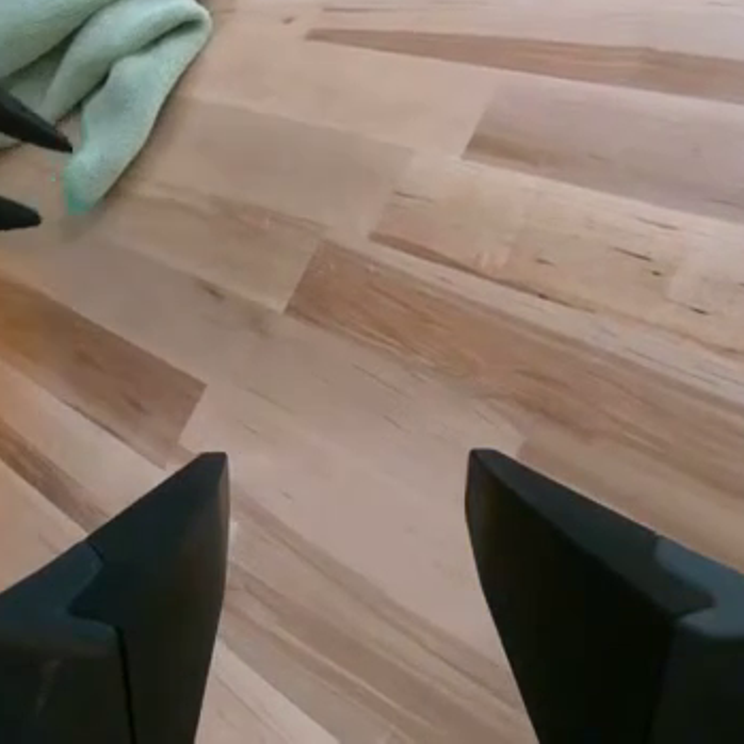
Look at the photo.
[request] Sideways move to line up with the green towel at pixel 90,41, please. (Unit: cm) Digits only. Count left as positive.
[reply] 12.6
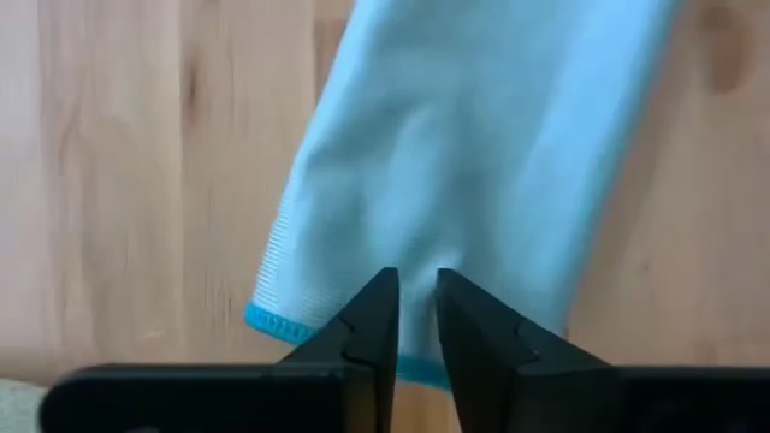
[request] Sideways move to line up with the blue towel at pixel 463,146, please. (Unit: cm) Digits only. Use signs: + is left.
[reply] -1.4
